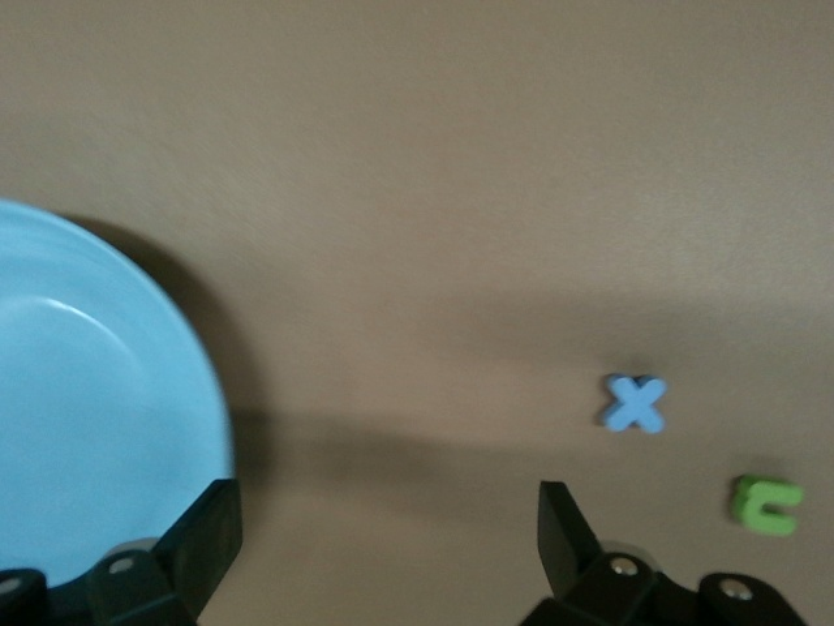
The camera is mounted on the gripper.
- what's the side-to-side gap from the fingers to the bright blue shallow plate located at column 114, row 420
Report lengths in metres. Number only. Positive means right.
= -0.125
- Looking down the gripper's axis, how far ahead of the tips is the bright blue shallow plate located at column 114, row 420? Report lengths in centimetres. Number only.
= 5.8
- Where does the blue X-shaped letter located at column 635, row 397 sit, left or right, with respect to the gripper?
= right
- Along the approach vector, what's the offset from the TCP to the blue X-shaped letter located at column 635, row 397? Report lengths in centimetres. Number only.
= 5.6
